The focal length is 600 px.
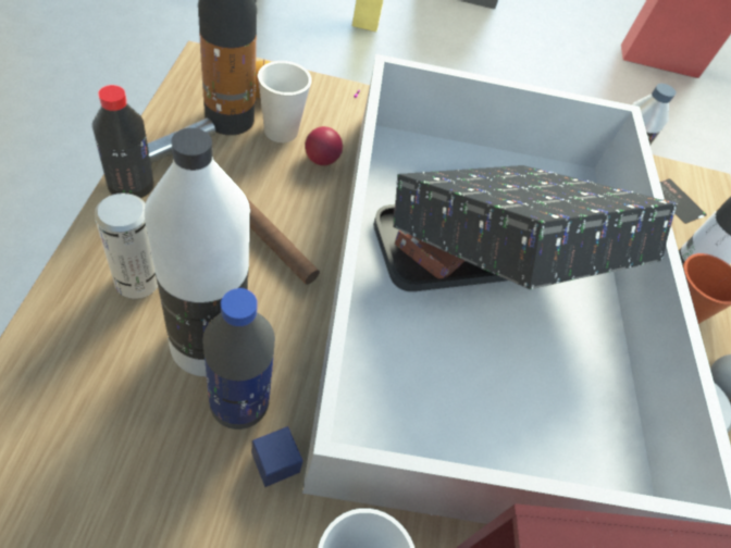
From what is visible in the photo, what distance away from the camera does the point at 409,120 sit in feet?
3.125

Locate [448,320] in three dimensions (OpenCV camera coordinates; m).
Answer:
(0.106, 0.059, 0.770)

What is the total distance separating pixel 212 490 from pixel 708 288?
68.3cm

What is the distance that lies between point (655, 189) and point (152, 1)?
192.5 cm

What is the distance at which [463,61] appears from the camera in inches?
86.61

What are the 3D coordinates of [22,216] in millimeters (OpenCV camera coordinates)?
(-863, -144, 1488)

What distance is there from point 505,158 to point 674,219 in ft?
0.917

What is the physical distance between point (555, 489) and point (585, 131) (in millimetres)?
598

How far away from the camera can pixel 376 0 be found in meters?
2.119

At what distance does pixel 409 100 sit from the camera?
0.923m

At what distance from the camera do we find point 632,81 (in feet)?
7.559

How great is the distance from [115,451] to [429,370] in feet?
1.172

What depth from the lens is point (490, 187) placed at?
2.331 ft

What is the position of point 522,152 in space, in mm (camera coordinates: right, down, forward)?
(255, -197, 983)

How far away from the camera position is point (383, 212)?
2.774ft

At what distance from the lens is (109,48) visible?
1920mm

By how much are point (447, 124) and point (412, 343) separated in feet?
1.282

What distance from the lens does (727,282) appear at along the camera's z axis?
0.799 meters
